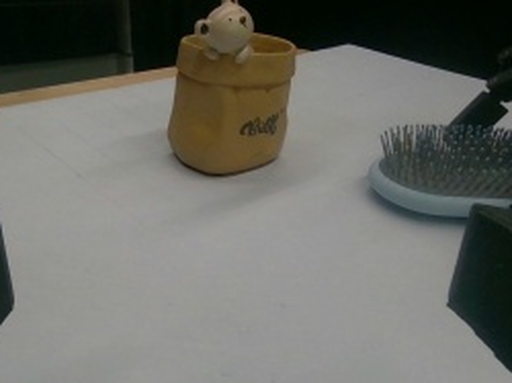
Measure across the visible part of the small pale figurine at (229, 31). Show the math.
Physical size ≈ 3.2 cm
Opposite edges: (195, 31), (252, 31)
Size in pixels = 252 - 195 = 57 px
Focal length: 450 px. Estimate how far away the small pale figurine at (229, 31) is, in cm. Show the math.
Distance = focal length * physical size / size in pixels = 450 * 3.2 / 57 = 25.3 cm
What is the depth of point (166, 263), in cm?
22.0
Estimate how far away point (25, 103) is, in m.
0.398
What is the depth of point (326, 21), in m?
1.387
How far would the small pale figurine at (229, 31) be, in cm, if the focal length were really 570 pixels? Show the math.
Distance = focal length * physical size / size in pixels = 570 * 3.2 / 57 = 32.0 cm
